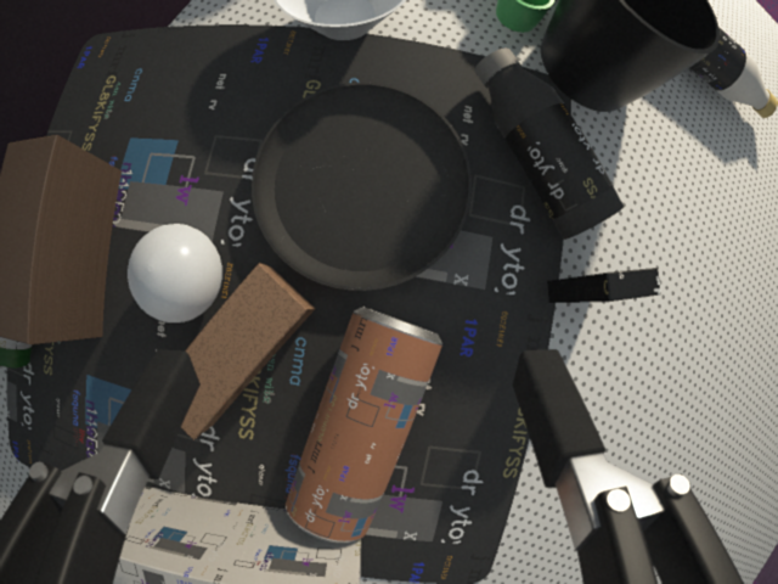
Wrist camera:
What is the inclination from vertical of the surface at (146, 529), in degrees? About 0°
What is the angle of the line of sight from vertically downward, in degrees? About 3°
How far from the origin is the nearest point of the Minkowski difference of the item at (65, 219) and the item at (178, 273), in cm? About 4.7 cm
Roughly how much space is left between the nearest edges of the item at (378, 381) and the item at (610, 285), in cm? About 8.3 cm
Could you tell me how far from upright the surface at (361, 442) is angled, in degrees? About 88°
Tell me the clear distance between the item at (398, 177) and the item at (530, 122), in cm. About 2.7 cm
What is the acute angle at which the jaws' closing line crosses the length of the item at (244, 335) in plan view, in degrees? About 47°
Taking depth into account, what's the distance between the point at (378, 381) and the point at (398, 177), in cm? About 13.1 cm
